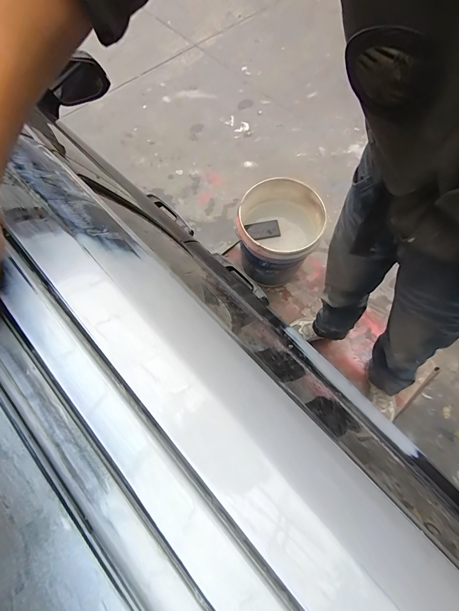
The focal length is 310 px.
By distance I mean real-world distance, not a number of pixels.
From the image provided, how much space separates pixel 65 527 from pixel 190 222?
219.9 cm

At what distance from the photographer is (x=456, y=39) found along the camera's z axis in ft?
0.630

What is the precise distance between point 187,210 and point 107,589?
2.302 m

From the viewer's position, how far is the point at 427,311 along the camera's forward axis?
0.617 meters

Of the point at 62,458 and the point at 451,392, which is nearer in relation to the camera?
the point at 62,458

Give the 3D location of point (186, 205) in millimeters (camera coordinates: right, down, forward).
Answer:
(-323, -755, 2326)

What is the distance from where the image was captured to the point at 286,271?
3.951 feet

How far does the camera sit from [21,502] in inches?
7.67

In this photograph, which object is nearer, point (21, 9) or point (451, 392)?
point (21, 9)

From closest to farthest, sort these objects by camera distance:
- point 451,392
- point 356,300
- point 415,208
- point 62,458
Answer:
point 62,458
point 415,208
point 356,300
point 451,392

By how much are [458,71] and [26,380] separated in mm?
365

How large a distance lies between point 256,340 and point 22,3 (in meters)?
0.681

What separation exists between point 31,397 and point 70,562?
11.4cm

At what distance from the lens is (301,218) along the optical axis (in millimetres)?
1193

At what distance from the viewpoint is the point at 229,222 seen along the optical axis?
2.308 meters

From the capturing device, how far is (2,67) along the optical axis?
0.677 ft

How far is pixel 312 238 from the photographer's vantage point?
3.762ft

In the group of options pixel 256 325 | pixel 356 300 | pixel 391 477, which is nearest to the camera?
pixel 391 477

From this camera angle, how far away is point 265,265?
3.853 ft

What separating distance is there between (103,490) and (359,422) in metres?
0.642

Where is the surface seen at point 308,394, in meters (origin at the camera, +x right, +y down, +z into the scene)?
(0.187, 0.211, 0.733)

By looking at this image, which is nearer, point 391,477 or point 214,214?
point 391,477

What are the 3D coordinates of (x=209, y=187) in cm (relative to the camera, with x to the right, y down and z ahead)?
(-15.5, -92.7, 241.9)
